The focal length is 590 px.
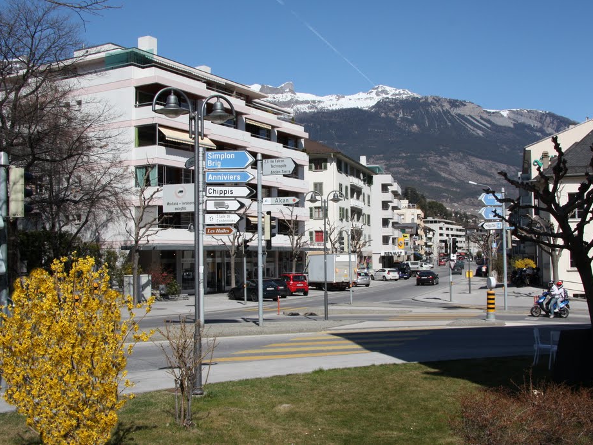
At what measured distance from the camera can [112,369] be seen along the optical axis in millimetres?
5530

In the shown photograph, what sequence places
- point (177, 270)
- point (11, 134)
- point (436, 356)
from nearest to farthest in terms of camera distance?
point (436, 356) → point (11, 134) → point (177, 270)

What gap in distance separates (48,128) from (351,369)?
22.2 meters

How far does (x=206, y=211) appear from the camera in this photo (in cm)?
1259

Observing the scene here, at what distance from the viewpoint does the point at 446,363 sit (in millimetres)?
12285

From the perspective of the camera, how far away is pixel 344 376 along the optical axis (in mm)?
10893

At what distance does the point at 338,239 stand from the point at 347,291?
16387mm

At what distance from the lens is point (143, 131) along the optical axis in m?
43.0

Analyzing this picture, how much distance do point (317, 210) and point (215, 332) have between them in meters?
56.1

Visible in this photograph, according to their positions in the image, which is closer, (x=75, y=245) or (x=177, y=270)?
(x=75, y=245)

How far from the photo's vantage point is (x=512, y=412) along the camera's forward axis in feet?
23.0

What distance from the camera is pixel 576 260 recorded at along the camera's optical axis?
8.50m

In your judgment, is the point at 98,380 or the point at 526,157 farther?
the point at 526,157

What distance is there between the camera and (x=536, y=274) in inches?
2008

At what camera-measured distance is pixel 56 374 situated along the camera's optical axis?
5.28 m

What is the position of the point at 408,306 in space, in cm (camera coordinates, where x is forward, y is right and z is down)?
(3520, 668, 499)

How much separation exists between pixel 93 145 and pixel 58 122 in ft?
8.01

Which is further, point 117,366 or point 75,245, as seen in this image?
point 75,245

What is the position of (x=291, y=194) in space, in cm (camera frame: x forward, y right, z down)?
(5758, -50, -275)

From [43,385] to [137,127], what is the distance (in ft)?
128

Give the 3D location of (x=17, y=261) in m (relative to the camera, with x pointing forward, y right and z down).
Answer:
(24.87, -11.64, 1.64)

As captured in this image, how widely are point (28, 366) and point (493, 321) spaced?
2054cm

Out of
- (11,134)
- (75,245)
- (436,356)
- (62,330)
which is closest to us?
(62,330)
